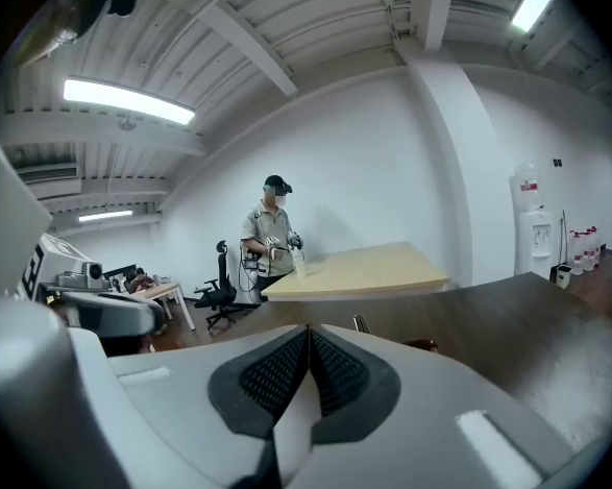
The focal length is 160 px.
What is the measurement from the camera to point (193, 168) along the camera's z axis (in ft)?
7.639

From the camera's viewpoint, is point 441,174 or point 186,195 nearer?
point 441,174

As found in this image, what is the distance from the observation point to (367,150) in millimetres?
1408

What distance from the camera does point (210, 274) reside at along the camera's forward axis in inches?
108.02

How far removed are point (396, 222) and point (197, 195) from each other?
10.232ft

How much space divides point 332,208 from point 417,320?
144.4 centimetres

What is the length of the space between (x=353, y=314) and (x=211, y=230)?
2707 millimetres

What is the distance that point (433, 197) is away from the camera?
1.240 metres

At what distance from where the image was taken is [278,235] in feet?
4.519

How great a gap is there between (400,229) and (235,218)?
2.158 metres

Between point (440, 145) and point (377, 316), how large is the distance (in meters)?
1.729

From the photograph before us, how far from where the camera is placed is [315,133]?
1572mm

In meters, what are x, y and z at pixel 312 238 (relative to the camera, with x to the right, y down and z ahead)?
(0.072, -0.073, 1.826)

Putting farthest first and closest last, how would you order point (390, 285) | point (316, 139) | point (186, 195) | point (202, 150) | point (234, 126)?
point (186, 195) → point (202, 150) → point (234, 126) → point (316, 139) → point (390, 285)

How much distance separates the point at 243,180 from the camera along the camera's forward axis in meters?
2.053

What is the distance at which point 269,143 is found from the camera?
1803 mm

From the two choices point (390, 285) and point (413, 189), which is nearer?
point (390, 285)

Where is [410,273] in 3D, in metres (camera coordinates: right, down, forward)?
(0.505, 0.140, 0.670)

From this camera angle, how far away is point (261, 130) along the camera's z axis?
1813mm

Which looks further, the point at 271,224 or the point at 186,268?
the point at 186,268

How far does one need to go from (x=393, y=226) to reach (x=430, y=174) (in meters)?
0.637

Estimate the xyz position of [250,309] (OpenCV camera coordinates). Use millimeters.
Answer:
(-905, 1045, 2384)

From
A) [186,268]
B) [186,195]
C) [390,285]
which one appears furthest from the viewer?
[186,268]
